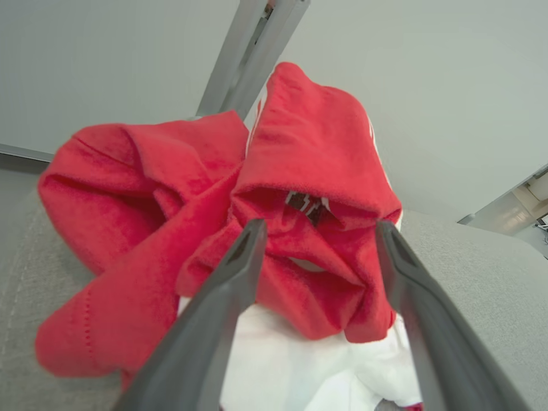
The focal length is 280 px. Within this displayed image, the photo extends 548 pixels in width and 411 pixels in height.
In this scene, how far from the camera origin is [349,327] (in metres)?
0.131

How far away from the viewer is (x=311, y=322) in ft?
0.415

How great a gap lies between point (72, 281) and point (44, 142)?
1.406ft

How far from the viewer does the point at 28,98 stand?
0.422m

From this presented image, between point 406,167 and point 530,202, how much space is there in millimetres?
3684

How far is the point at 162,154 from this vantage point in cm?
13.0

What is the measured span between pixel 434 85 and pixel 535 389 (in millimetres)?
495

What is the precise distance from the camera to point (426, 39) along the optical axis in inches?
16.93

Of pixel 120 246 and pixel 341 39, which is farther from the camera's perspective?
pixel 341 39

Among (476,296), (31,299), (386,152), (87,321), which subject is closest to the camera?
(87,321)

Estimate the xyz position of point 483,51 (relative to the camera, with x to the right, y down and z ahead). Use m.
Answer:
(0.380, -0.283, 0.456)

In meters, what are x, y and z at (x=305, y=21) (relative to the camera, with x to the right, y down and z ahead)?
(0.045, -0.263, 0.394)

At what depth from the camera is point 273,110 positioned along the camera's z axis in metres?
0.141

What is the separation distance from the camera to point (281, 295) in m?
0.119

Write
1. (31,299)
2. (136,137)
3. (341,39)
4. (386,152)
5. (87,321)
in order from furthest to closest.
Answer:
(386,152) → (341,39) → (31,299) → (136,137) → (87,321)

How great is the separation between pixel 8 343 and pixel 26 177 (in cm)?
51.1

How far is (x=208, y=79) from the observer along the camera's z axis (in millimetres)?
440

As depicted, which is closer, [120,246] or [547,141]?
[120,246]

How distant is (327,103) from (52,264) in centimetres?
18.0

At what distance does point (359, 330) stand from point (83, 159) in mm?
145

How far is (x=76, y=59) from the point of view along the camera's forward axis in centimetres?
39.3

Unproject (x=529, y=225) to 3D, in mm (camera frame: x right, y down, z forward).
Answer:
(2694, 217, 2598)

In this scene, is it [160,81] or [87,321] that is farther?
[160,81]
